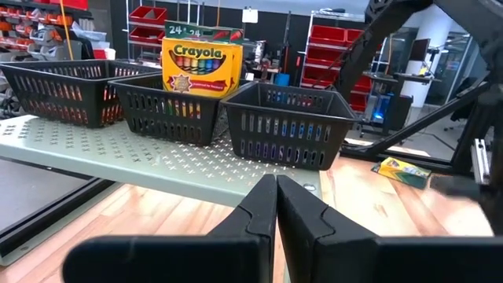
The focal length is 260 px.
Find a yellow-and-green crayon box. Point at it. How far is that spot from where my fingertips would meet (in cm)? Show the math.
Where the fingertips would meet: pixel (277, 188), depth ~ 11.0 cm
Yellow-and-green crayon box: pixel (200, 73), depth ~ 27.1 cm
Ahead = object depth - fingertip depth = 27.1 - 11.0 = 16.1 cm
Right of the fingertips ~ -6.7 cm
Down from the fingertips ~ -9.4 cm
Total distance = sqrt(ahead**2 + right**2 + down**2) = sqrt(16.1**2 + (-6.7)**2 + (-9.4)**2) = 19.8 cm
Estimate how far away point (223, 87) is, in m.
0.28
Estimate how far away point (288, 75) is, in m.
3.81
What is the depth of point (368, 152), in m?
0.68
